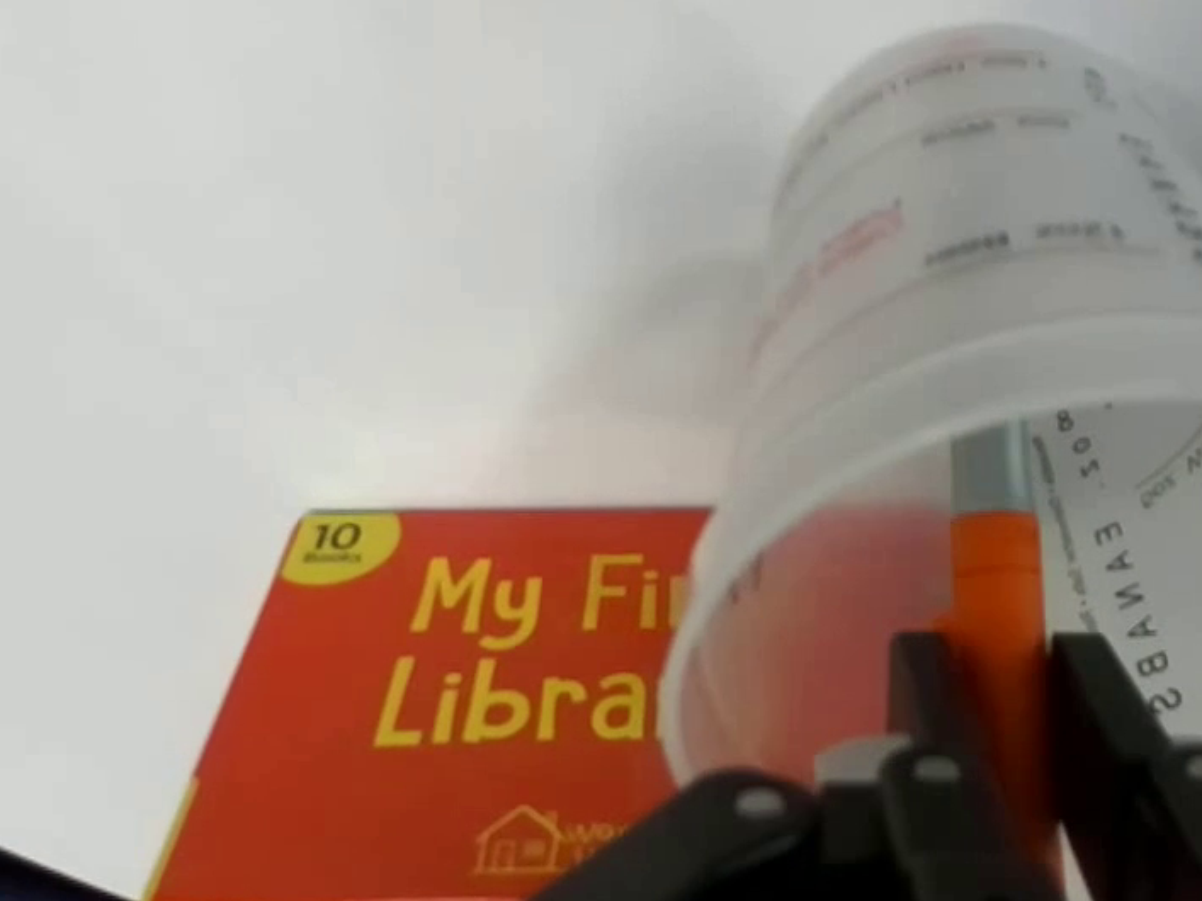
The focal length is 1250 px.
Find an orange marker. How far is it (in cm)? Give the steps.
Pixel: (997, 568)
Opposite edges: (955, 648), (1045, 644)
Apparent span = √((1045 - 955)² + (648 - 644)²) = 90 px
Real span ≈ 1.2 cm
Depth = focal length × real span / apparent span = 1250 × 1.2 / 90 = 16.7 cm
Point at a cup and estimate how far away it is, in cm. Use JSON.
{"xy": [981, 240], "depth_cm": 13.8}
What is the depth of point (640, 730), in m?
0.219
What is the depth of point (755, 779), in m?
0.123
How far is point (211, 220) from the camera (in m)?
0.217
